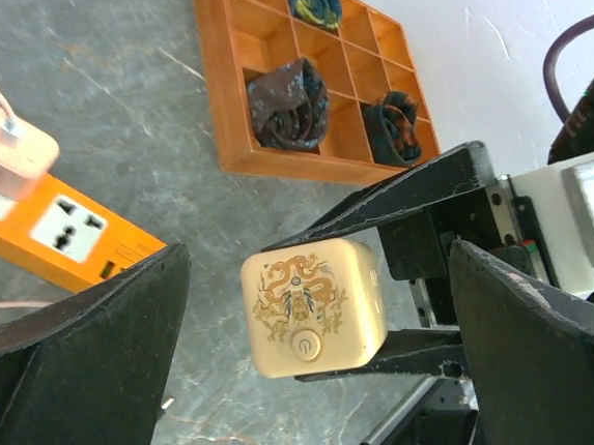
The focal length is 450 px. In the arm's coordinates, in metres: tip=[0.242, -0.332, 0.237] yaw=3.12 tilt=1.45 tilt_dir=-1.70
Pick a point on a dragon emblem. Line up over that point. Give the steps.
Dragon emblem: pixel (292, 295)
Where the gripper would land: (91, 354)
Offset right in the picture ≈ 0.028 m
Offset up in the picture ≈ 0.005 m
Picture right, in the arm's axes = (cos(yaw), sin(yaw)) = (cos(3.12), sin(3.12)) = (-1.000, 0.022)
Picture up, in the arm's axes = (-sin(yaw), cos(yaw)) = (-0.022, -1.000)
Move = offset right × picture right + offset up × picture up = 0.028 × (-1.000, 0.022) + 0.005 × (-0.022, -1.000) = (-0.028, -0.004) m
New position = tip + move = (0.242, -0.332) + (-0.028, -0.004) = (0.214, -0.336) m
Distance to move = √((-0.028)² + (-0.004)²) = 0.028 m
Already lined up (within 0.02 m)? 0.028 ≥ 0.02, so no
